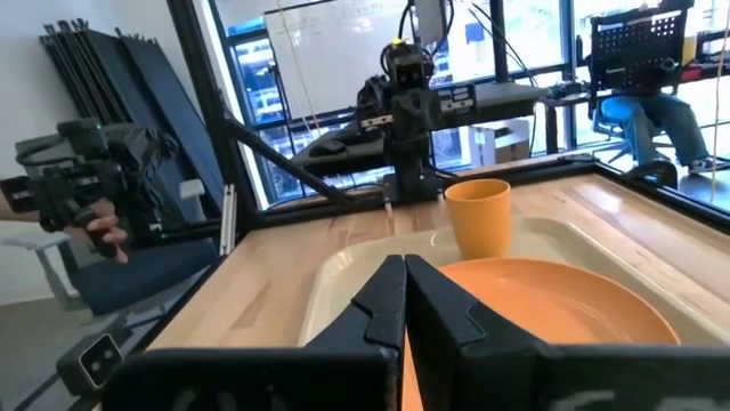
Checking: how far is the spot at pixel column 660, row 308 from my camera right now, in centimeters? 34.9 centimeters
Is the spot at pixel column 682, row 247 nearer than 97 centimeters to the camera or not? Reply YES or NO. YES
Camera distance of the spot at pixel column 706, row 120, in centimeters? 266.5 centimeters
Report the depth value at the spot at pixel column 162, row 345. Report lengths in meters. 0.456 meters
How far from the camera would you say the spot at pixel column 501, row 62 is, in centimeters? 145.0 centimeters
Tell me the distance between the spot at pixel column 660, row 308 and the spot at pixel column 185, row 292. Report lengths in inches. 24.1 inches
